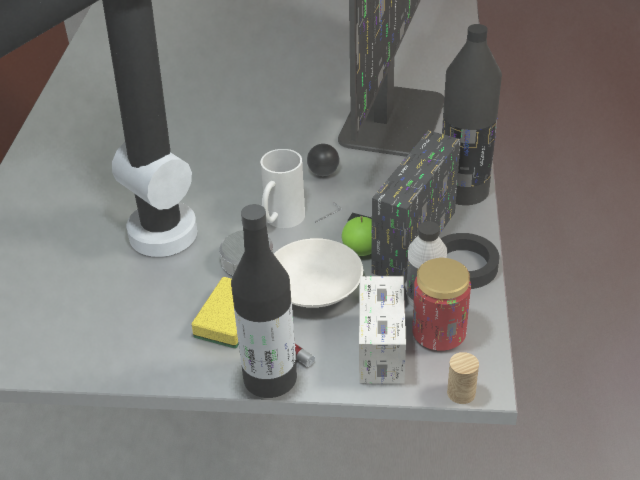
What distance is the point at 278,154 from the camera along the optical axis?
1.549 m

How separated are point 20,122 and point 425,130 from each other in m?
2.187

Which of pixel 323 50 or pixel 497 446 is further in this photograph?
pixel 497 446

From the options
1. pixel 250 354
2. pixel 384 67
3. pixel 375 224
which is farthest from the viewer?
pixel 384 67

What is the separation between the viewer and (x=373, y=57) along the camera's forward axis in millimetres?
1521

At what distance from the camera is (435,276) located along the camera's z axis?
1.295m

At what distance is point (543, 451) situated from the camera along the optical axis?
7.710ft

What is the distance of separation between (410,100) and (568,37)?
7.661ft

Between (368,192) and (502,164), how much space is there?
1.733 m

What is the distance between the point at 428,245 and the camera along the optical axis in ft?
4.406

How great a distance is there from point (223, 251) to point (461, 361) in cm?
43.4

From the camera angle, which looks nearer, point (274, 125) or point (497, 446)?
point (274, 125)

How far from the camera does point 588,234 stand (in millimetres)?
2972

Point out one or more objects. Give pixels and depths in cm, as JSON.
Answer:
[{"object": "monitor", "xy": [369, 68], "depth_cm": 150.5}]

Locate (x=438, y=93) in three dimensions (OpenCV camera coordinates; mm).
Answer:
(235, -290, 1853)

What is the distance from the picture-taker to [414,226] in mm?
1413

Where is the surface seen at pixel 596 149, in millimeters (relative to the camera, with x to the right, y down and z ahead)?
(981, -321, 3317)

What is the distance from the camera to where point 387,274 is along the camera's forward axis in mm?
1461
